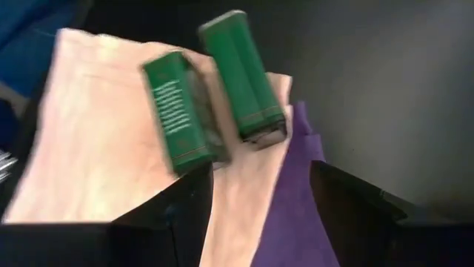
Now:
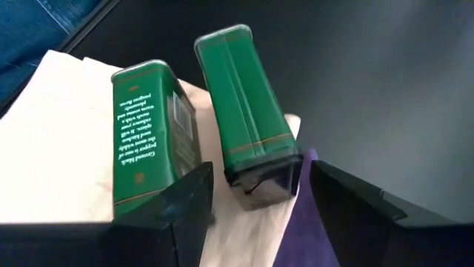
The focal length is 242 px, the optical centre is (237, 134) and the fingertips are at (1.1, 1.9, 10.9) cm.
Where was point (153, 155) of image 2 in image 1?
[188, 126]
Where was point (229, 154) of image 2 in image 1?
[239, 121]
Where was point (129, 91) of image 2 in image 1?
[159, 78]
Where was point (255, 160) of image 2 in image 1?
[257, 124]
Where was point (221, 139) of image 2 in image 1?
[233, 111]
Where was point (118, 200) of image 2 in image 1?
[172, 157]
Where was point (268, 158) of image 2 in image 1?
[265, 122]
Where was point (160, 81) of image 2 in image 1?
[180, 67]
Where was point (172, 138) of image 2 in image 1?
[198, 110]
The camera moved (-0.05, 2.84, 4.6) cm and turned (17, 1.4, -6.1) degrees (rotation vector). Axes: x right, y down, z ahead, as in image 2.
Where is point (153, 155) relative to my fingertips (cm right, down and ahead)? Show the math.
Same point in image 1: (188, 126)
Lens distortion: small
With the camera's turn undone = (188, 126) rotated by (-17, -1.4, 6.1) degrees = (177, 194)
Shift in y = 194 - 155 = 39 px
Pixels from centre = 194 - 134 = 60 px
Depth = (focal length · move down - pixels from centre · move ahead) / shift = (242 · 2.84 - 60 · 4.6) / 39 = (687.28 - 276) / 39 = 411.28 / 39 = 10.5 cm
Right of the camera = (x - centre x) · depth / focal length = (153 - 237) · 10.5 / 242 = -3.6 cm
Down from the camera = (y - centre y) · depth / focal length = (155 - 134) · 10.5 / 242 = 0.9 cm
Offset = (right, down, depth) - fingertips = (-3.6, 0.9, 10.5) - (1.1, 1.9, 10.9) = (-4.7, -1.0, -0.4) cm
Between the fingers? maybe
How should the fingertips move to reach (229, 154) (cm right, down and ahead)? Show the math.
Same point in image 1: (239, 121)
Lens distortion: small
With the camera's turn undone = (239, 121) rotated by (-17, -1.4, 6.1) degrees = (231, 194)
Shift in y = 194 - 154 = 40 px
Pixels from centre = 194 - 134 = 60 px
Depth = (focal length · move down - pixels from centre · move ahead) / shift = (242 · 2.84 - 60 · 4.6) / 40 = (687.28 - 276) / 40 = 411.28 / 40 = 10.3 cm
Right of the camera = (x - centre x) · depth / focal length = (229 - 237) · 10.3 / 242 = -0.3 cm
Down from the camera = (y - centre y) · depth / focal length = (154 - 134) · 10.3 / 242 = 0.9 cm
Offset = (right, down, depth) - fingertips = (-0.3, 0.9, 10.3) - (1.1, 1.9, 10.9) = (-1.4, -1.0, -0.6) cm
Between the fingers? maybe
